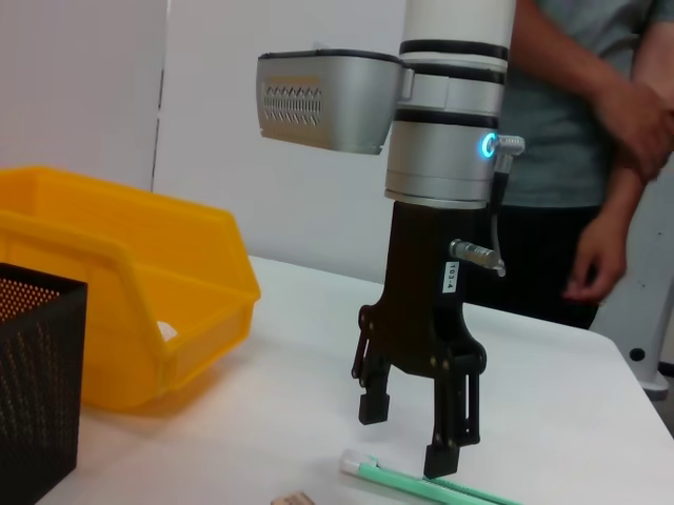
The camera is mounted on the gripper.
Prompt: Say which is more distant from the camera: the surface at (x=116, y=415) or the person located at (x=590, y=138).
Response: The person located at (x=590, y=138)

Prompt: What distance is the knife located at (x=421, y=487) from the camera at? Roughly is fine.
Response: 0.39 m

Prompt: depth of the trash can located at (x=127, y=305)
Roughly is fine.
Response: 0.38 m

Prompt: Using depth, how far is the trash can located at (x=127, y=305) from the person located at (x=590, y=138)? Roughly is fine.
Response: 0.73 m

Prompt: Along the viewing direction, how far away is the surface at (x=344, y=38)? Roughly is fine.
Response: 0.77 m

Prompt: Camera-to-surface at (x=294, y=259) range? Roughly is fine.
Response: 0.86 m

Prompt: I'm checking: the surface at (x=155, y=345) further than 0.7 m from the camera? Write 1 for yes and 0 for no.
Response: 0

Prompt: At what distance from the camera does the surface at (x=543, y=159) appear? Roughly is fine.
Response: 0.91 m

